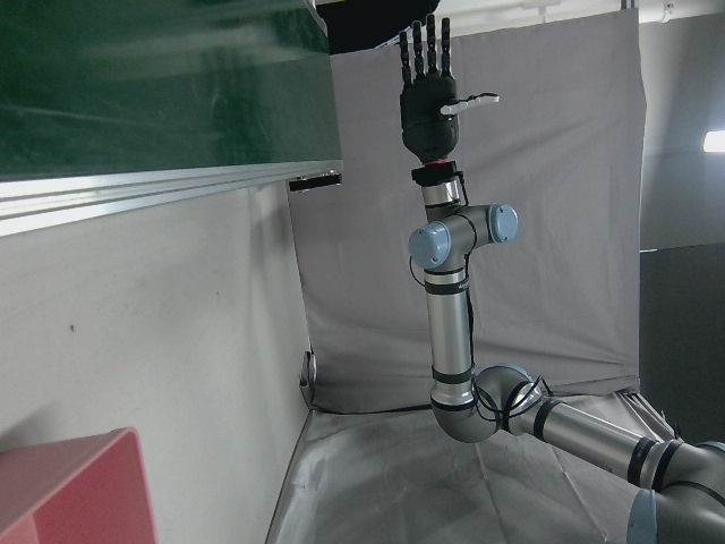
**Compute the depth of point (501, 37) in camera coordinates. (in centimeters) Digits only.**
128.9

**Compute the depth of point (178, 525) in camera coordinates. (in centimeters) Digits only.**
67.1

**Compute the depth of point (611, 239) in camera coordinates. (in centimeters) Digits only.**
137.9

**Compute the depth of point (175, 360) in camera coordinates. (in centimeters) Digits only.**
70.7

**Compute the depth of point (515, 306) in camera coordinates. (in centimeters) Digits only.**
144.3

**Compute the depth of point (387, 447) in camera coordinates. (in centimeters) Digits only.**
129.6

